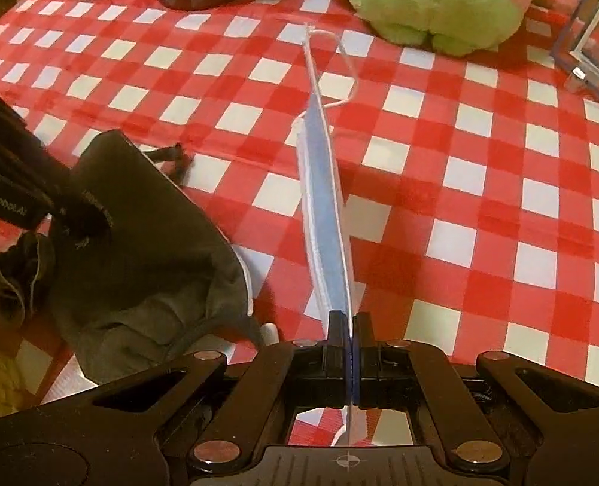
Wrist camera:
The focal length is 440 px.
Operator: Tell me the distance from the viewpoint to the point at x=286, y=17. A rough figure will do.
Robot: Approx. 374 mm.
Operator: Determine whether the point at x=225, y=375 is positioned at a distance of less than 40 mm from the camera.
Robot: Nope.
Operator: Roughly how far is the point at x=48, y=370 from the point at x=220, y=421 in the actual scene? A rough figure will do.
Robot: Approx. 214 mm.
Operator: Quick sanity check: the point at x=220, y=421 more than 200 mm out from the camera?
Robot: Nope.
